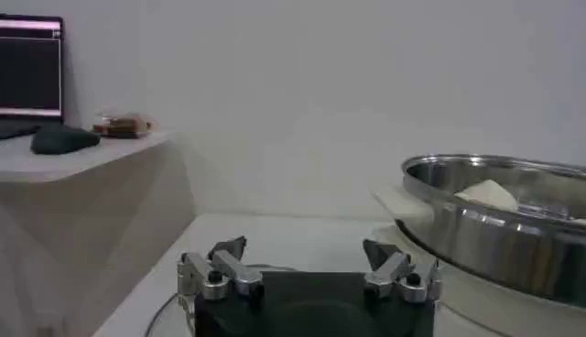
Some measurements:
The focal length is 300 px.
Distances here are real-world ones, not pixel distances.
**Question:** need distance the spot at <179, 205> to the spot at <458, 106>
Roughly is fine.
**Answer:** About 72 cm.

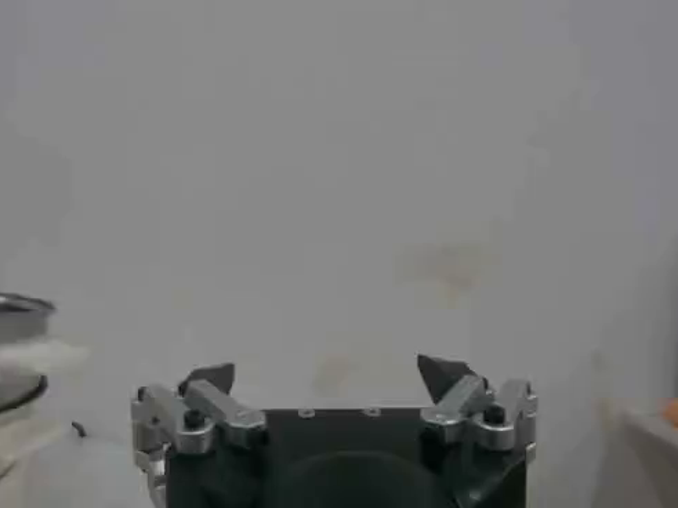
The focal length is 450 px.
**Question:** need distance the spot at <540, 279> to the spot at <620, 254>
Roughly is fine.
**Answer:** About 11 cm.

